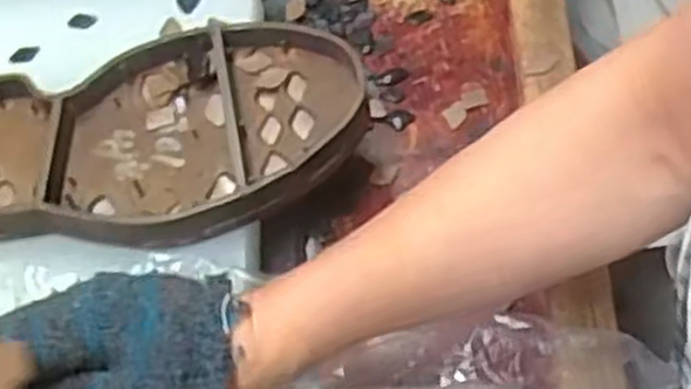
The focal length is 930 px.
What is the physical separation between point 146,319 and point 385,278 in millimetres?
96

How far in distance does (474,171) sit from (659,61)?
0.285ft

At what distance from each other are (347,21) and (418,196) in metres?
0.240

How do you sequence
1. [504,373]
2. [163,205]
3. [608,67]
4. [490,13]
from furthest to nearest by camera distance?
[490,13], [163,205], [504,373], [608,67]

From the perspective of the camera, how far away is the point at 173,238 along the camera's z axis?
0.464 meters

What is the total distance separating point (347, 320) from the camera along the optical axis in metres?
0.390

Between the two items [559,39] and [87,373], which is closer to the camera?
[87,373]

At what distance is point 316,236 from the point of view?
520 mm

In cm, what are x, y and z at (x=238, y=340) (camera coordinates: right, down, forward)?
(-4.3, 5.9, 38.6)

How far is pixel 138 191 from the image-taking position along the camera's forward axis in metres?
0.469

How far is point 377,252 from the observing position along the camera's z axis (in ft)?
1.272

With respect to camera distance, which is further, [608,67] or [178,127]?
[178,127]

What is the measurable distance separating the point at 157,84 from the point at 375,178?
13.4 cm

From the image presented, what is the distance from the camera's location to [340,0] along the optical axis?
2.000 ft

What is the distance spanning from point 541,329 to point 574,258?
0.211 feet

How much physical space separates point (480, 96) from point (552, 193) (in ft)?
0.639

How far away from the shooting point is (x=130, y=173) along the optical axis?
0.482 m

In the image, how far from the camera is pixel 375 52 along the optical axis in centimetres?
59.0

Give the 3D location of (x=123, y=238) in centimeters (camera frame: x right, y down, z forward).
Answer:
(-11.0, 2.1, 47.0)

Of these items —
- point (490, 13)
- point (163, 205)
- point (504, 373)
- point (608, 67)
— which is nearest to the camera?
point (608, 67)

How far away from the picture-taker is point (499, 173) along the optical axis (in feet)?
1.241

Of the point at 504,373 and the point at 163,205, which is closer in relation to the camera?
the point at 504,373

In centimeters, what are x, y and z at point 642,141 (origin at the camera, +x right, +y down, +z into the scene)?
(11.9, -2.1, 36.4)
